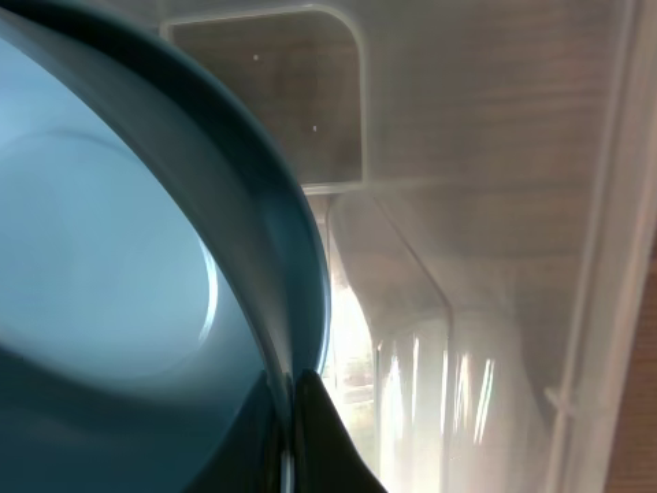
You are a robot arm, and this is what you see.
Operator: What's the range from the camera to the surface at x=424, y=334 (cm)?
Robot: 21.4 cm
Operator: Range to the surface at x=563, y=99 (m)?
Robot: 0.181 m
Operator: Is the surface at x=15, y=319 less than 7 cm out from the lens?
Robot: No
